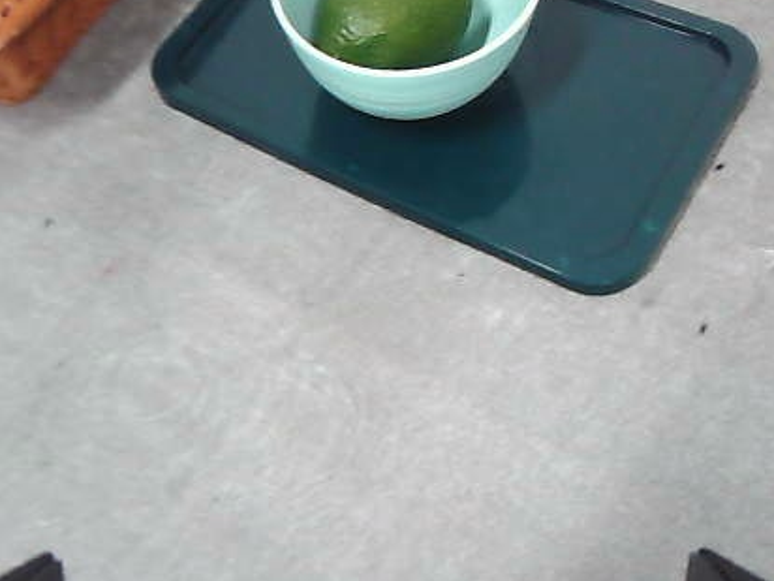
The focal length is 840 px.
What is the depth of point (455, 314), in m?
0.365
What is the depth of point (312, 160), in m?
0.398
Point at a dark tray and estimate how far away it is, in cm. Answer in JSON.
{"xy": [583, 136], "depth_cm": 39.5}
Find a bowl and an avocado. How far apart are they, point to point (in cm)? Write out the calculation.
Bowl: pixel (406, 89), depth: about 35.4 cm
Avocado: pixel (395, 6), depth: about 36.8 cm
Gap in the image plane: about 4.1 cm
Depth gap = 36.8 - 35.4 = 1.4 cm
Distance = sqrt(gap in the image plane^2 + depth gap^2) = sqrt(4.1^2 + 1.4^2) = 4.3 cm
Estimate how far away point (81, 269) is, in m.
0.391
